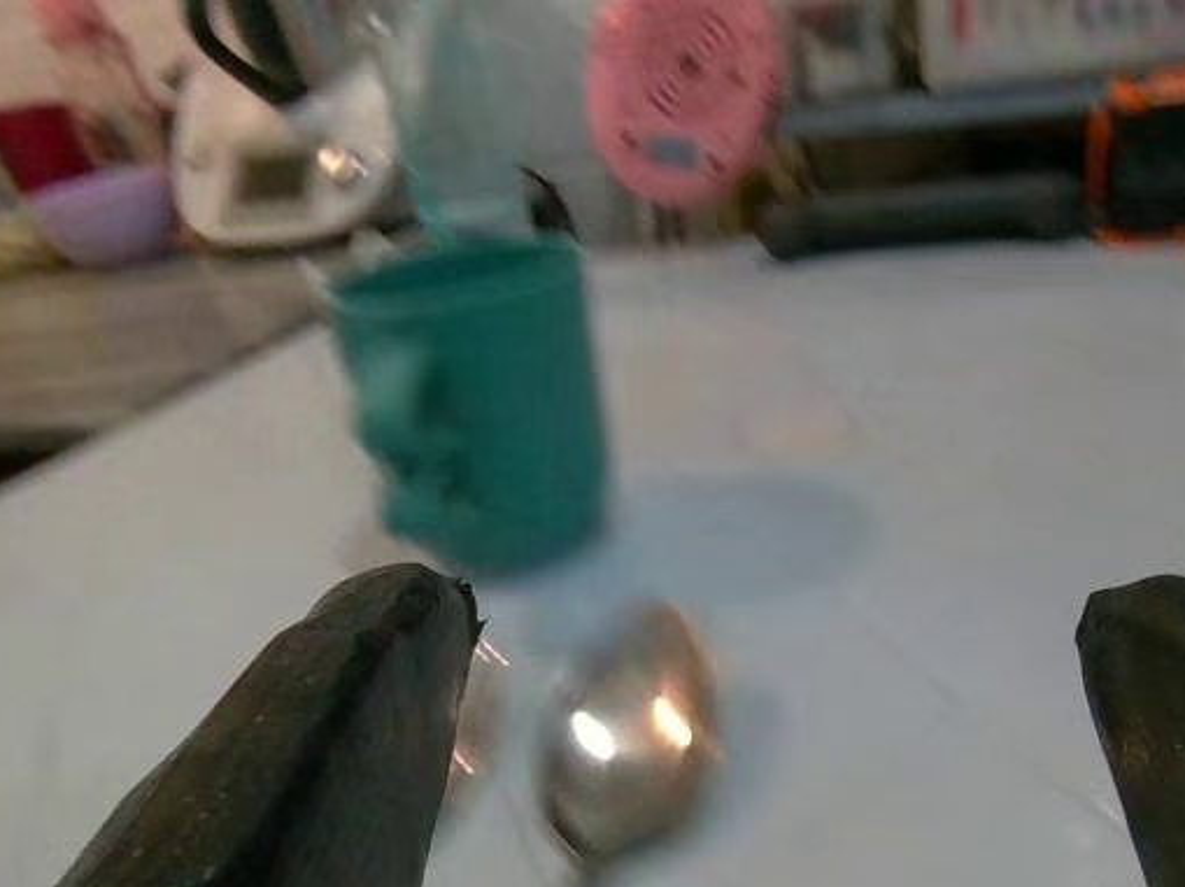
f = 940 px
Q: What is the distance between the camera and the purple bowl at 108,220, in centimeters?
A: 91.4
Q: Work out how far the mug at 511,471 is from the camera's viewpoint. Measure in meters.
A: 0.274
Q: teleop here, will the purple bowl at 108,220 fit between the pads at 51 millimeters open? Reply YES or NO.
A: NO.
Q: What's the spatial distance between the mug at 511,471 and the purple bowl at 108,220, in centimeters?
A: 87.0
